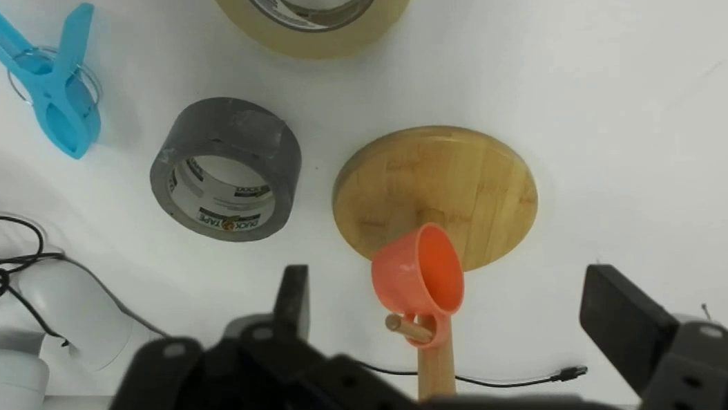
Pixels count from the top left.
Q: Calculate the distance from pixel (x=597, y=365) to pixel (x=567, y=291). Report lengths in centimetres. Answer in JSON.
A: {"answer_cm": 14.6}
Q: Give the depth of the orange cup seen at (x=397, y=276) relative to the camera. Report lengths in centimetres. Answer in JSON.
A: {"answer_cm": 30.7}
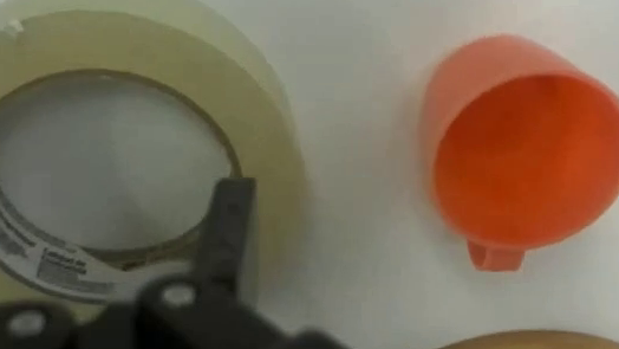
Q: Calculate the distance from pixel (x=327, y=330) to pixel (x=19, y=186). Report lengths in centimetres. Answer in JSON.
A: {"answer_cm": 12.1}
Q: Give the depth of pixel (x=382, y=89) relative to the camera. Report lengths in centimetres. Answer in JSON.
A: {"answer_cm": 27.6}
